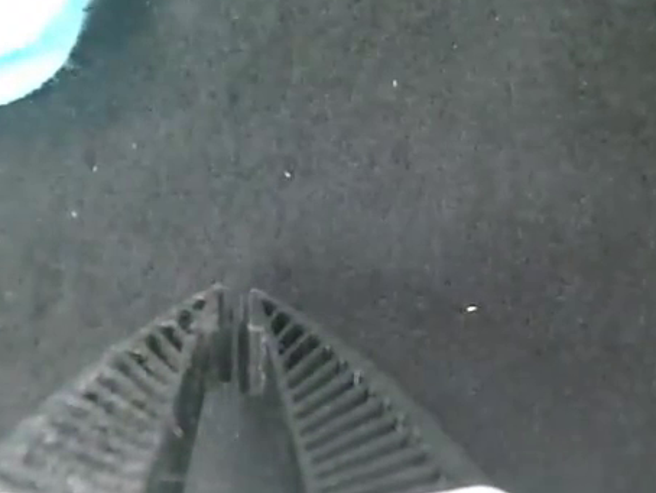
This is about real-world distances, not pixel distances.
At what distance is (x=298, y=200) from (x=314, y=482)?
6.9cm

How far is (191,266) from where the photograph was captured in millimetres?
142

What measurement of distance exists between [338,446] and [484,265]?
6.6cm

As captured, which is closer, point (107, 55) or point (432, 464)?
point (432, 464)

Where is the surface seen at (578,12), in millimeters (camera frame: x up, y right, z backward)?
(52, 55, -147)

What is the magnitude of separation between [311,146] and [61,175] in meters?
0.056

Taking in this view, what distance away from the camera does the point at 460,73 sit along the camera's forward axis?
0.479 feet

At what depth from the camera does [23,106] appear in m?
0.140

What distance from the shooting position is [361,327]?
145mm

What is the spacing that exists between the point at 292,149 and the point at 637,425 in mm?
95

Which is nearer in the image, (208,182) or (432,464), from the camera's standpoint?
(432,464)

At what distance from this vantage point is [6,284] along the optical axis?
139 mm

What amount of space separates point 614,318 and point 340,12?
9.0cm

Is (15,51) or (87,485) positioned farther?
(15,51)

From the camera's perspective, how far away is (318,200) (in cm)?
14.4

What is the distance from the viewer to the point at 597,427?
0.148 meters

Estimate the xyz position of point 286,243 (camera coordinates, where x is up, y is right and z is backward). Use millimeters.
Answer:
(1, -9, -143)

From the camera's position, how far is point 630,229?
0.487ft

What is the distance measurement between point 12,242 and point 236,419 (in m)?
0.062

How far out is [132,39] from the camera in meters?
0.141

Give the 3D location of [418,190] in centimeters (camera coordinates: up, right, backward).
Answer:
(1.2, 2.0, -14.5)
